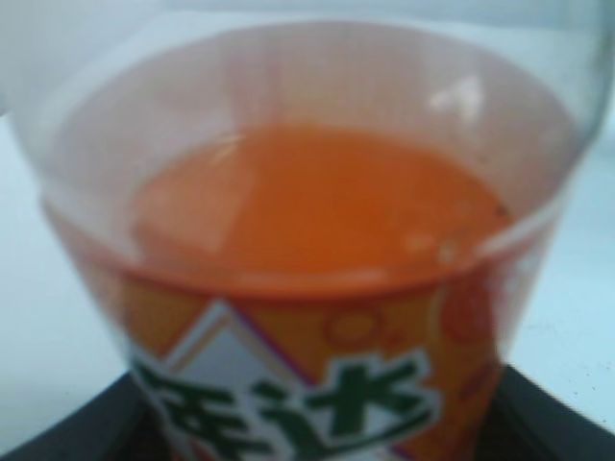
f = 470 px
### Tell me if the point at (488, 435) is farther away than the point at (539, 314). Write 1 for yes and 0 for no.
0

### From the point at (488, 435), how far is the point at (30, 190)? Tell me briefly.
The point at (488, 435) and the point at (30, 190) are 33.5 cm apart.

### How much distance separates the camera from the point at (36, 211)? Tell me briefly.
In camera coordinates, the point at (36, 211) has a depth of 30.9 cm.

### Using depth, how far is the point at (44, 358) from the point at (539, 314)? Tell me briefly.
The 3D distance between the point at (44, 358) and the point at (539, 314) comes to 23.7 cm.

